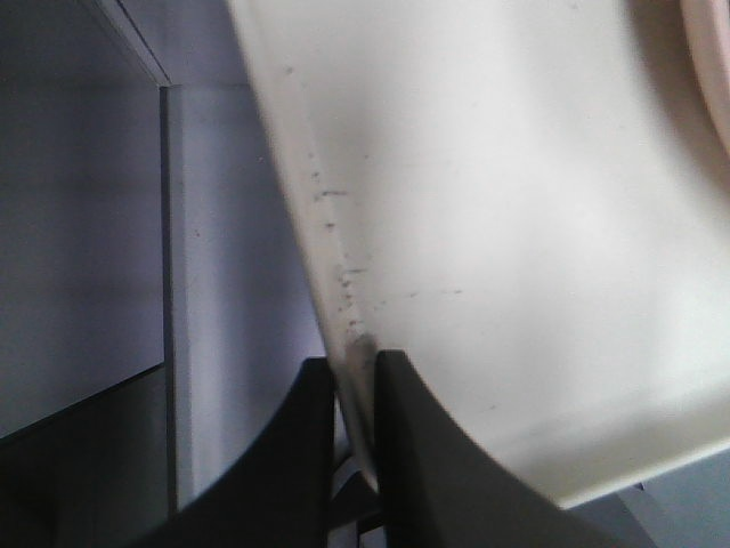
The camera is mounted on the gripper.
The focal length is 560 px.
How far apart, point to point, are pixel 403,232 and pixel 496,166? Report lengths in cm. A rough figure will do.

Best guess: 3 centimeters.

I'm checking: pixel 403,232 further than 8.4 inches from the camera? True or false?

False.

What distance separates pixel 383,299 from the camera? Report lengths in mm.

The depth is 132 millimeters.

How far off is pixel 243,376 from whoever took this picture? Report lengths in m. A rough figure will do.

The camera is 0.95 meters from pixel 243,376.

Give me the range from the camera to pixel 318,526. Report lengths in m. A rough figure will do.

The depth is 0.06 meters.

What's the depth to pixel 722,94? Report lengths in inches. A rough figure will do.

It's about 5 inches away.

